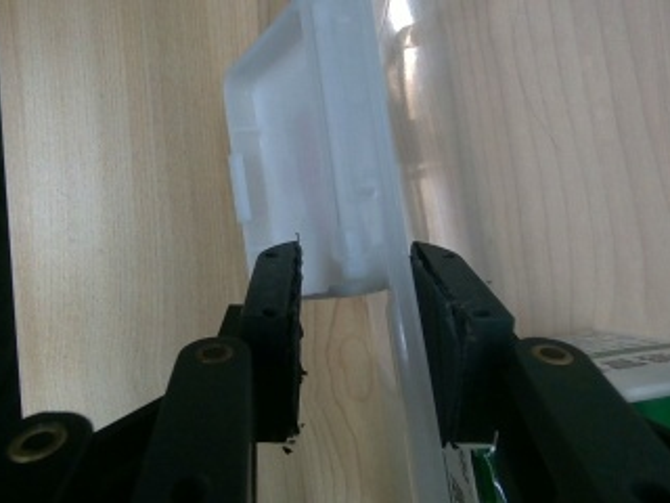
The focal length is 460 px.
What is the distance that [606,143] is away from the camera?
7.37 inches

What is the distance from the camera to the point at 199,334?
17.6 centimetres

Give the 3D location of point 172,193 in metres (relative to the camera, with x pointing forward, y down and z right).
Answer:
(0.180, -0.023, -0.066)

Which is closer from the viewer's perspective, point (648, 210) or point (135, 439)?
point (135, 439)

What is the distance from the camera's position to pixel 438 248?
10.9 cm

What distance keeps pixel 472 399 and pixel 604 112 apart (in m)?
0.162

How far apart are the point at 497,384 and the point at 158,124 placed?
0.163m

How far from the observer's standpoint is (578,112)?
0.188 m

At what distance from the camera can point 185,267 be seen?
0.178 metres

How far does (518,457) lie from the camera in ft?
0.223

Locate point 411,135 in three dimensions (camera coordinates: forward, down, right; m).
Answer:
(0.185, -0.047, 0.031)

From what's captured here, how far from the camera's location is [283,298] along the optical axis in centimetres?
8.3

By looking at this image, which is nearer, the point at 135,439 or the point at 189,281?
the point at 135,439

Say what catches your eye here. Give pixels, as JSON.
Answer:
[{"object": "white latch", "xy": [317, 179]}]

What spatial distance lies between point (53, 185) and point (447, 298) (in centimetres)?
16.9

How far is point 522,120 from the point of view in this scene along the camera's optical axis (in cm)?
18.7

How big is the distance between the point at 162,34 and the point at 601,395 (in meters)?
0.197

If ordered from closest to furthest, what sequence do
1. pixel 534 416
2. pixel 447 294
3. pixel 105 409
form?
pixel 534 416 → pixel 447 294 → pixel 105 409
